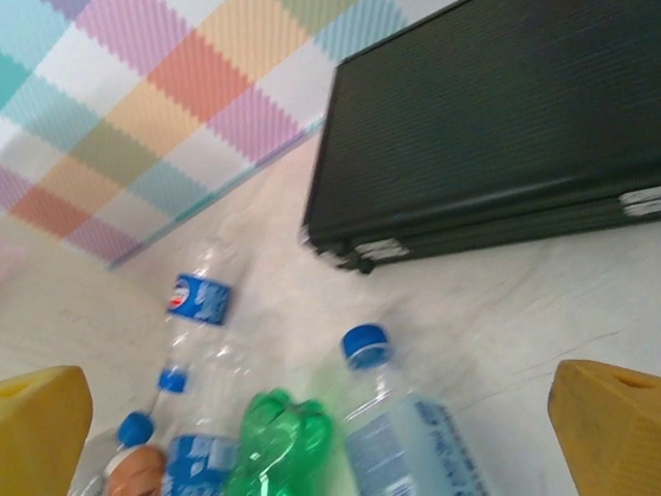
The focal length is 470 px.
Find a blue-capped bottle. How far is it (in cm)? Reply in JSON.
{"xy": [404, 445], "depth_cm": 23.6}
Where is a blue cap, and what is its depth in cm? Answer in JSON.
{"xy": [365, 342], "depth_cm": 30.3}
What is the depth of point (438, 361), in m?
0.308
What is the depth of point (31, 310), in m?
0.413
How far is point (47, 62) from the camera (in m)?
0.508
